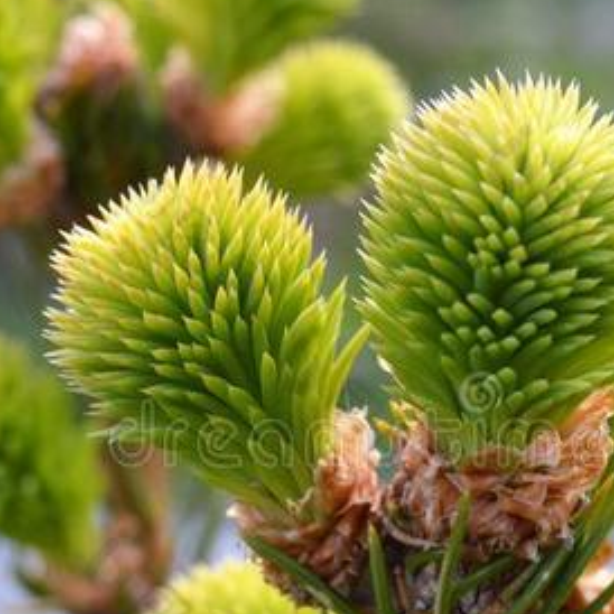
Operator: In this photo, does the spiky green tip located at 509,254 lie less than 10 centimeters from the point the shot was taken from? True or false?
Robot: False.
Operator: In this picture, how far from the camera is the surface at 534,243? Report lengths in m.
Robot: Around 0.160 meters.
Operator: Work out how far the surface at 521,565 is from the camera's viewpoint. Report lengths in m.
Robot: Around 0.176 meters.
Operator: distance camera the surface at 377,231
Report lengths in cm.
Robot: Around 16.4 centimeters.
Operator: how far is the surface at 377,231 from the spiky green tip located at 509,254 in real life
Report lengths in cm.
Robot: Around 0.9 centimeters.
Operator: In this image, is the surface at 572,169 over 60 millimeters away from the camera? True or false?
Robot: True.
